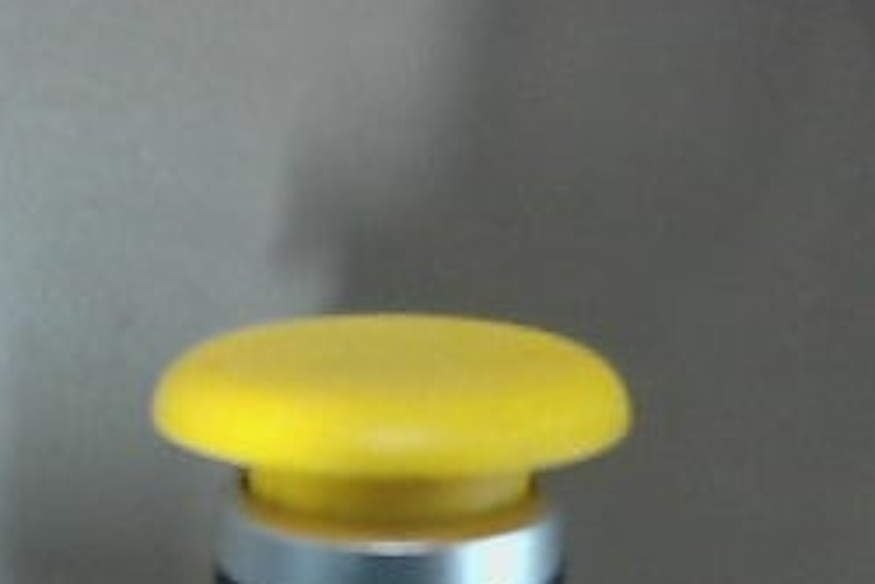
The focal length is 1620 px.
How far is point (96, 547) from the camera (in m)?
0.19
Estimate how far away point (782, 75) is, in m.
0.18
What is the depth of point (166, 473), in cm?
18.8
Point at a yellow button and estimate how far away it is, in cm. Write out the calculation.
Position in the image: (351, 414)
Edge pixels: (155, 419), (628, 419)
Size in pixels = 628 - 155 = 473 px
Actual size ≈ 4.1 cm
Depth = focal length × actual size / size in pixels = 1620 × 4.1 / 473 = 14.0 cm
